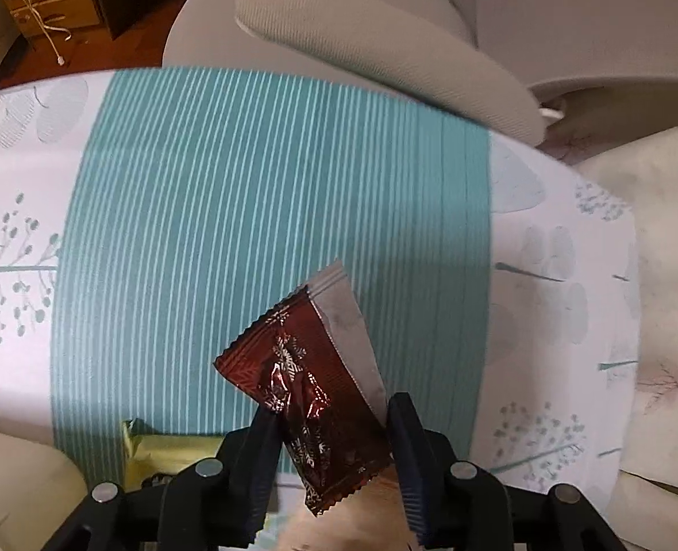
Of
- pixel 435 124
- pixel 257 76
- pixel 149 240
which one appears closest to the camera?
pixel 149 240

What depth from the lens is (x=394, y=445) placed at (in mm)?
99

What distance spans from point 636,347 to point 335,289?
0.32 metres

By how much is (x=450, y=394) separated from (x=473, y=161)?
13.8 centimetres

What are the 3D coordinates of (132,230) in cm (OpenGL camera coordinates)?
(-9.4, 2.3, -14.3)

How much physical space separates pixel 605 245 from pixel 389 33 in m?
0.23

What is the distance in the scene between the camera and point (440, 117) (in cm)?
19.6

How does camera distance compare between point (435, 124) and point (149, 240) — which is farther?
point (435, 124)

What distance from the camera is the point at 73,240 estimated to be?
13.4 centimetres

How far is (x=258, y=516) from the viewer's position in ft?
0.22

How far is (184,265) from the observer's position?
0.487 feet

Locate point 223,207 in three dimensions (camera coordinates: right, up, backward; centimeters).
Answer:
(-5.3, 3.2, -15.6)

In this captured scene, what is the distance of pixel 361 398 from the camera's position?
10.7 cm

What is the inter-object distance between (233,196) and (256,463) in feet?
0.39

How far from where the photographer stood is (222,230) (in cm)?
15.5

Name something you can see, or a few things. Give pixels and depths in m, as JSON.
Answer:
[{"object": "tablecloth", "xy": [230, 212], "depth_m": 0.157}, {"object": "red snack packet", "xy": [315, 401], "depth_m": 0.103}]

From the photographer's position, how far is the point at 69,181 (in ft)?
0.44

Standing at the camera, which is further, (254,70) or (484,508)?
(254,70)
